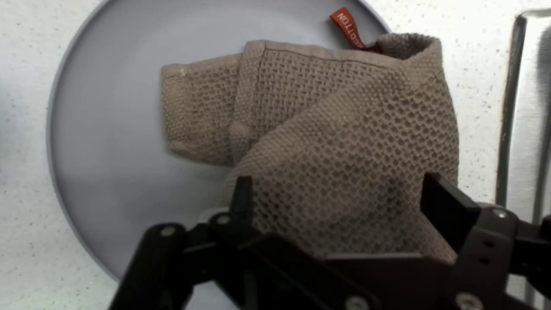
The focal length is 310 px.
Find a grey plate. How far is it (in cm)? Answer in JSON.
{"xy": [129, 186], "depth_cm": 23.7}
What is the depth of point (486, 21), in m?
0.224
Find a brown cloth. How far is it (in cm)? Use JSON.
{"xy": [341, 136], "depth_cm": 16.1}
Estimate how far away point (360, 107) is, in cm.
16.3
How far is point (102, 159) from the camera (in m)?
0.233
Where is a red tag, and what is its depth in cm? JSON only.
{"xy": [341, 16], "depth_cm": 21.1}
